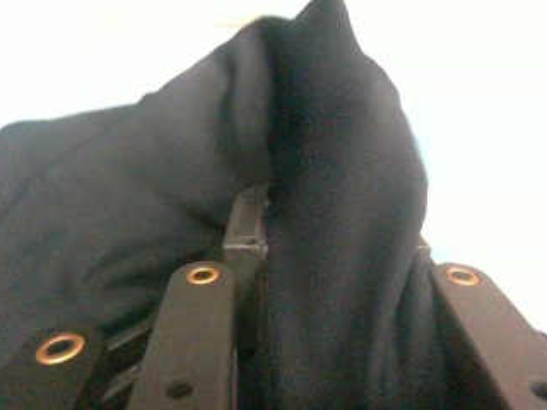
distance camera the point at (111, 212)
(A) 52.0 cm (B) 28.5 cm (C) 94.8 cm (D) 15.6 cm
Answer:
D
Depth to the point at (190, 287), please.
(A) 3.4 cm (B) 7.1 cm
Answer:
B
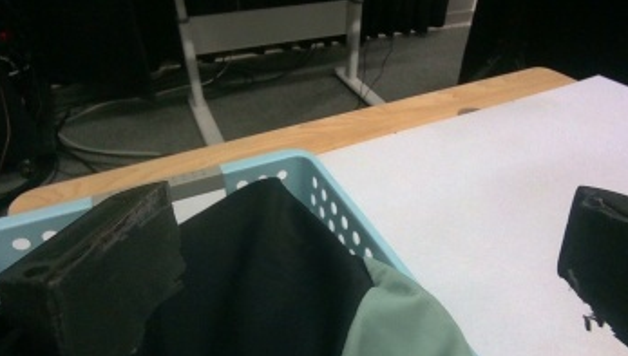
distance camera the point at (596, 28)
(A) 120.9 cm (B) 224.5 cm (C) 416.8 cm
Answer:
A
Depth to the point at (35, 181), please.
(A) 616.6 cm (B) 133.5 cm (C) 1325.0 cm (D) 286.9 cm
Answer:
B
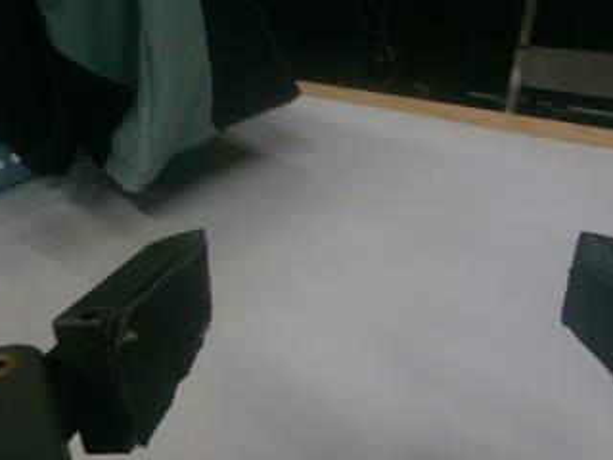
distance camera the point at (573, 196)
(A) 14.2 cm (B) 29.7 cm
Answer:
B
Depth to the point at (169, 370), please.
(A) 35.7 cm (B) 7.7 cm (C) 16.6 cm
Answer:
B
